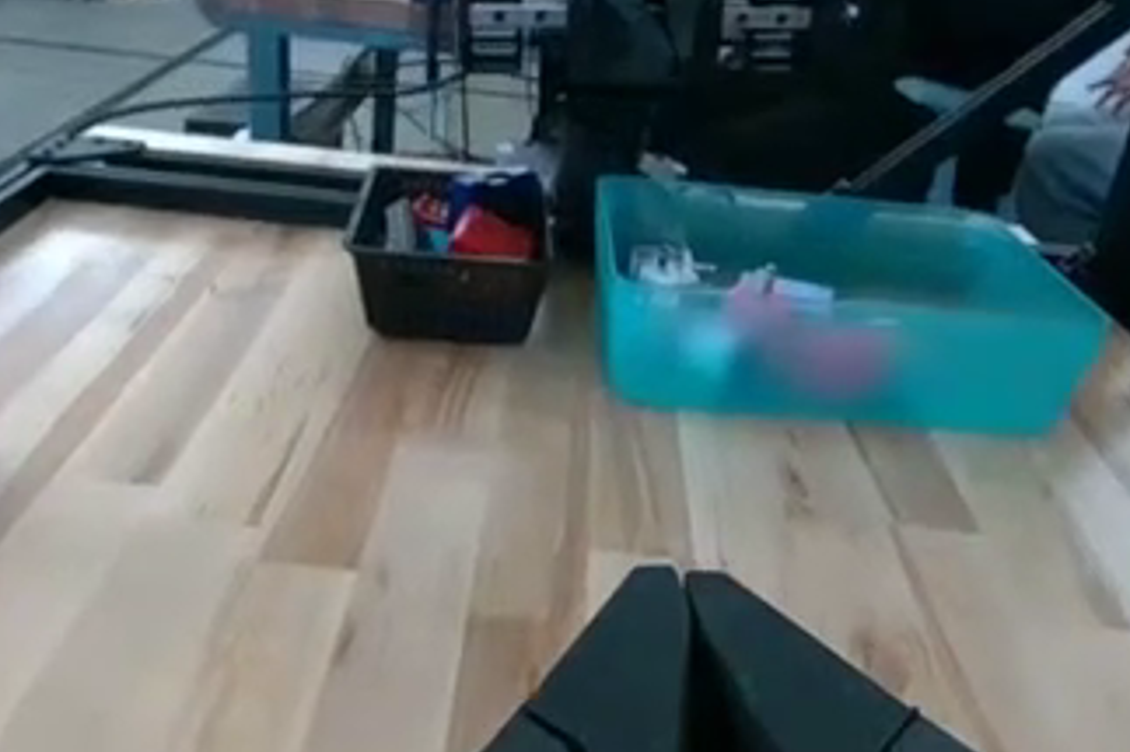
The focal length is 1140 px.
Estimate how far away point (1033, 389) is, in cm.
59.7
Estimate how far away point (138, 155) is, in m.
0.81
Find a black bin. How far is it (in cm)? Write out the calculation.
Pixel: (439, 295)
Edges: (346, 249), (549, 265)
Size in pixels = sqrt((549 - 346)**2 + (265 - 249)**2) = 204 px
Actual size ~ 10.6 cm
Distance from the camera = focal length * actual size / size in pixels = 1140 * 10.6 / 204 = 59.2 cm
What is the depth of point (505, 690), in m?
0.39
